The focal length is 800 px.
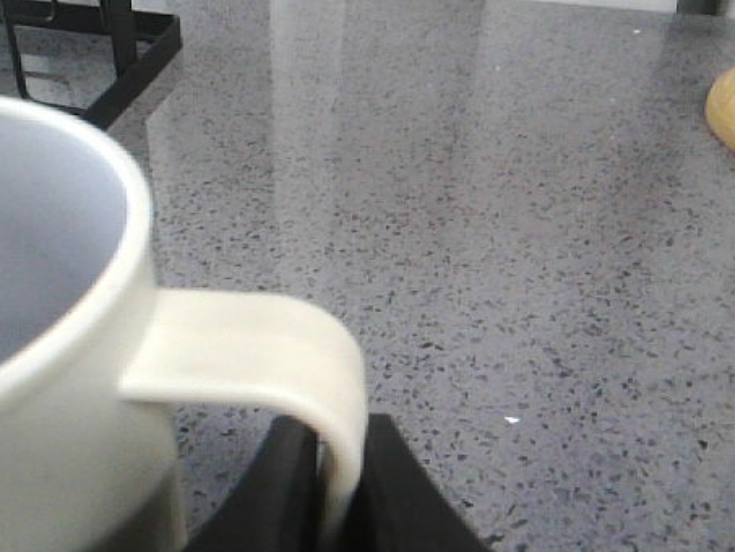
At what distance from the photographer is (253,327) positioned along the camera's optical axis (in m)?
0.10

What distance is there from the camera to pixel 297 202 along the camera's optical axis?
0.934ft

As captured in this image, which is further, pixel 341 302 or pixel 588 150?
pixel 588 150

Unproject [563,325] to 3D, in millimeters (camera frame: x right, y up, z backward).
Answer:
(58, -15, -239)

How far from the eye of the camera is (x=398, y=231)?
274mm

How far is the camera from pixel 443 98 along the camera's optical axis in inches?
14.20

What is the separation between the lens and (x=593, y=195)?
11.82 inches

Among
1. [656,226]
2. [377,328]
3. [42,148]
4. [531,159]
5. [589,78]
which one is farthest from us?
[589,78]

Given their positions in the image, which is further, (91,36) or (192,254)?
(91,36)

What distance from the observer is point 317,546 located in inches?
4.27

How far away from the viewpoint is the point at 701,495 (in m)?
0.19

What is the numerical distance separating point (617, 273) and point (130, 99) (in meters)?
0.21

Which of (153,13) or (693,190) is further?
(153,13)

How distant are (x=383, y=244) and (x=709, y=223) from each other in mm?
117

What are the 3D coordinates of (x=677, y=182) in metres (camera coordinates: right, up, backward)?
(0.117, 0.035, -0.310)

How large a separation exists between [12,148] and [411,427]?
12.2 centimetres

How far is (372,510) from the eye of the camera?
0.09 metres

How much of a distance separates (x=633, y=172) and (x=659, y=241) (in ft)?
0.15

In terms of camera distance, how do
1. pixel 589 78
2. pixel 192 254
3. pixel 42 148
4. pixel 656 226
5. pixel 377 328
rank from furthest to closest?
1. pixel 589 78
2. pixel 656 226
3. pixel 192 254
4. pixel 377 328
5. pixel 42 148

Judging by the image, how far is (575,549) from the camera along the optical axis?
17.7 centimetres

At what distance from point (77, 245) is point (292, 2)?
367 mm

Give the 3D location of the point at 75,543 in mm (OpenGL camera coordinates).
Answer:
(-34, -31, -92)

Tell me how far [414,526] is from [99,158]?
6.4 cm
